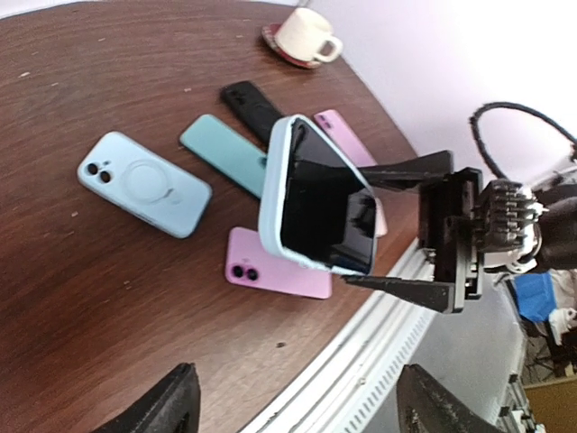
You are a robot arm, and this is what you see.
> A curtain is lowered over the photo from its top edge. Which of the teal phone at (209, 139) or the magenta phone at (253, 268) gets covered first? Return JSON.
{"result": "the teal phone"}
> If the gripper sweeps from the far left of the camera view to the far right, does it pass the teal phone at (209, 139) after or before passing its current position? Return JSON.
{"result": "before"}
